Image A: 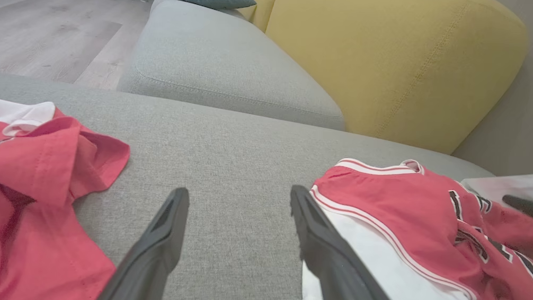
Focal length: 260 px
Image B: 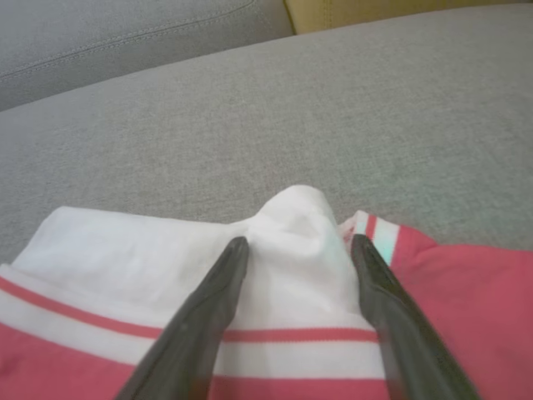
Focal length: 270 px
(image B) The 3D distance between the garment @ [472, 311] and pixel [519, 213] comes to 6 cm.
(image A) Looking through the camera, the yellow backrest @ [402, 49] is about 64 cm away.
